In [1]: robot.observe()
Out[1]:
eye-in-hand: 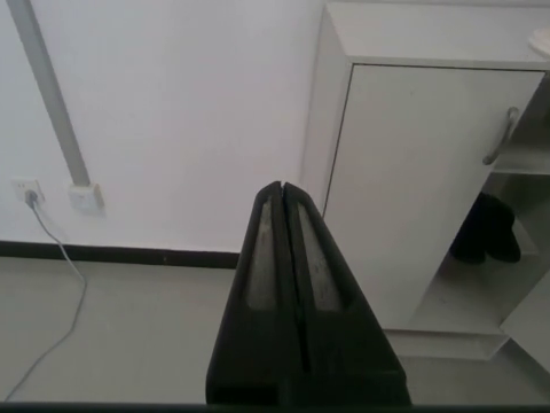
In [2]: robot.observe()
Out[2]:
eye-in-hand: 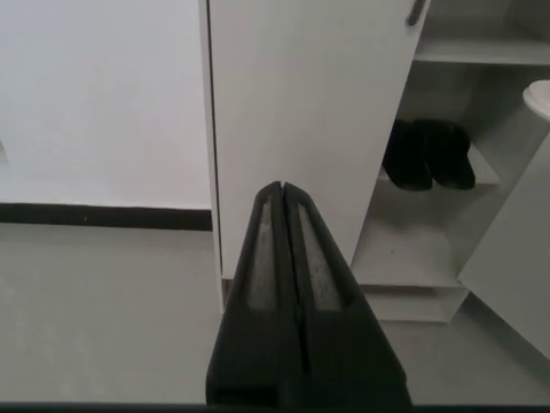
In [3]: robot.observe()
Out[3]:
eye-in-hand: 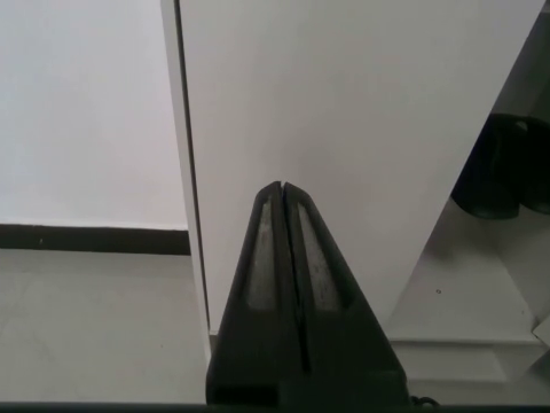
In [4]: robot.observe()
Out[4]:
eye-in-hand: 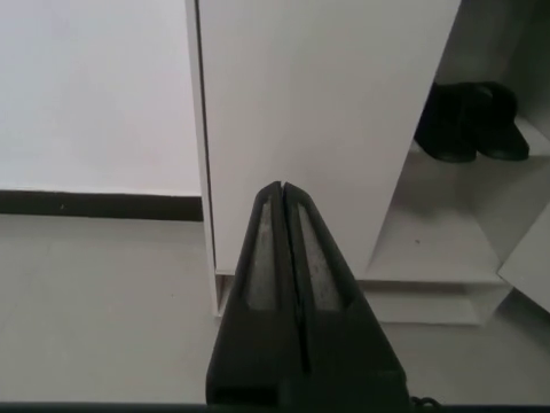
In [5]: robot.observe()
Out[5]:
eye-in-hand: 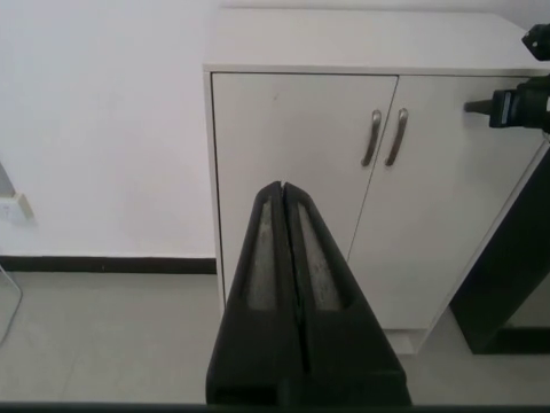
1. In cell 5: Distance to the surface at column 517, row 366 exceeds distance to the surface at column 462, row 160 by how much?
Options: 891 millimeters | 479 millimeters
479 millimeters
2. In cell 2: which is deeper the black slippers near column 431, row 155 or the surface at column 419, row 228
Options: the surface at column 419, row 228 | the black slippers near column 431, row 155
the surface at column 419, row 228
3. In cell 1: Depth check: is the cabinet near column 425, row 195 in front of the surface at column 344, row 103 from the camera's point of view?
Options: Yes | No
No
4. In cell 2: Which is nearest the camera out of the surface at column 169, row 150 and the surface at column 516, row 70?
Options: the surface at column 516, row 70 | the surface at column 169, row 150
the surface at column 516, row 70
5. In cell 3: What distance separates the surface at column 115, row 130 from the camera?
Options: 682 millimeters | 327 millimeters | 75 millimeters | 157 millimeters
682 millimeters
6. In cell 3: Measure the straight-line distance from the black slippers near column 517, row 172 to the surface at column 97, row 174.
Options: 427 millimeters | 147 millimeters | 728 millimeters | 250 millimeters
728 millimeters
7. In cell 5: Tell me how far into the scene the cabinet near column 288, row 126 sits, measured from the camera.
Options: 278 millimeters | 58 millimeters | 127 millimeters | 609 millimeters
609 millimeters
